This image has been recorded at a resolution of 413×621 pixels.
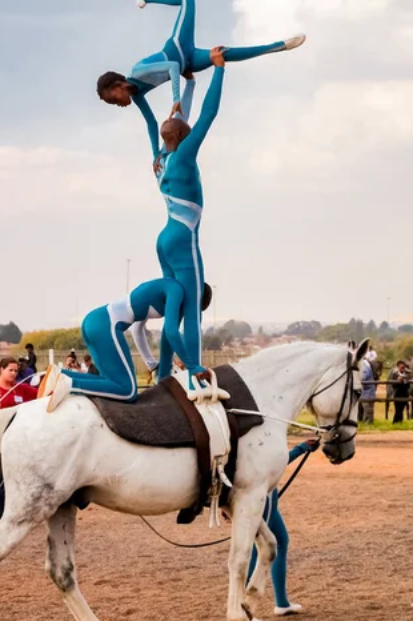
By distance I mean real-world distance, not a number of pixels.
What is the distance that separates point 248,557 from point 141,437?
1028 millimetres

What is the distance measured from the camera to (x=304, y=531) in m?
10.5

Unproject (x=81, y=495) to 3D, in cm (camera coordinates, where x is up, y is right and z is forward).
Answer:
(-110, -74, 622)

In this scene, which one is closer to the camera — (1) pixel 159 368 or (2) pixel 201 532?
(1) pixel 159 368

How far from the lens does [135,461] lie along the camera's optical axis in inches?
241

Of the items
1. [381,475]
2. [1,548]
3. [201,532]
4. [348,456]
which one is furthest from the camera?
[381,475]

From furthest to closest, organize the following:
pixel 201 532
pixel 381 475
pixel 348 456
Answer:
1. pixel 381 475
2. pixel 201 532
3. pixel 348 456

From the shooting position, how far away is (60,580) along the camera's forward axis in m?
6.24

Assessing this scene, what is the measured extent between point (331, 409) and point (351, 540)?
339 cm

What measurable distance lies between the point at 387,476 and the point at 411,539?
14.7ft

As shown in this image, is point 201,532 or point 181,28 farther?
point 201,532

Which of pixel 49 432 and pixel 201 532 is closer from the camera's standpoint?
pixel 49 432

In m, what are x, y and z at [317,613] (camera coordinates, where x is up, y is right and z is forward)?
(-2.08, 0.76, 7.21)

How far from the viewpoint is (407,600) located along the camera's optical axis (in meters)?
7.54

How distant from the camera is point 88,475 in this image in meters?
6.05

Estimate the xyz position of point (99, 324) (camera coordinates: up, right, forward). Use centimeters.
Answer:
(-9, -66, 634)

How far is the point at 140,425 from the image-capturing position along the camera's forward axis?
6.19 m

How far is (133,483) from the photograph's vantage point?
6.13 m

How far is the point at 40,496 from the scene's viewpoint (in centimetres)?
593

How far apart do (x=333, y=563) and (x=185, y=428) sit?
129 inches

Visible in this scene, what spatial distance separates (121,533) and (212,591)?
2829 mm

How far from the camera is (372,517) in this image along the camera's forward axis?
11188mm

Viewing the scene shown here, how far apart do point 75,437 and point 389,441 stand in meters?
13.9
